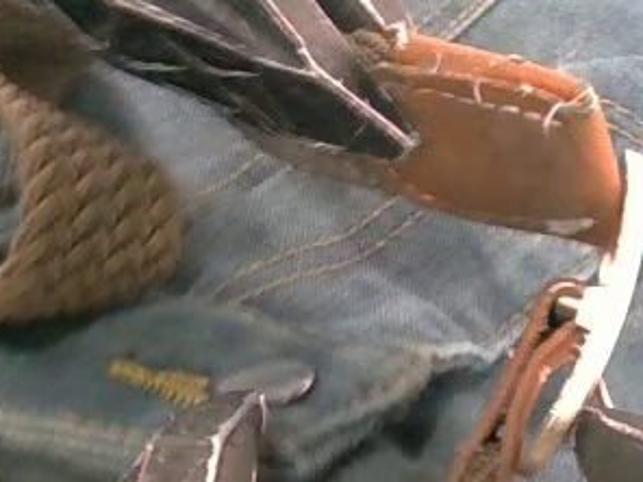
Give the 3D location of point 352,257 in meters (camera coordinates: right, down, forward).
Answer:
(0.008, 0.004, 0.203)

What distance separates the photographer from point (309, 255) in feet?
0.66

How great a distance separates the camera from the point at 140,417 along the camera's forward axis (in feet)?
0.48

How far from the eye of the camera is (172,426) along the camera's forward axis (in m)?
0.08

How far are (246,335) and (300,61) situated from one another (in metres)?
0.07

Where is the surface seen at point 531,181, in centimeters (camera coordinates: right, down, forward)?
(2.7, -0.8, 10.9)

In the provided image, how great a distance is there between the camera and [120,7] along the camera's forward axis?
99 millimetres

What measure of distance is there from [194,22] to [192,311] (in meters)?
0.09

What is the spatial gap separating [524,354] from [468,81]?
0.03 metres

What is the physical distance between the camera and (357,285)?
7.77 inches

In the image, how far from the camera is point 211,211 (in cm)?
20.6

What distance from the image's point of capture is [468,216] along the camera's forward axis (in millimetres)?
117

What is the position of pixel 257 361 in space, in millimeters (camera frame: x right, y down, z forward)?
(-11, 21, 147)

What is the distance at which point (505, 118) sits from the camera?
0.346 ft

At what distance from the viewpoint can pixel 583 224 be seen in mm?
113

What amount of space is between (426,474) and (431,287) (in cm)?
6.0
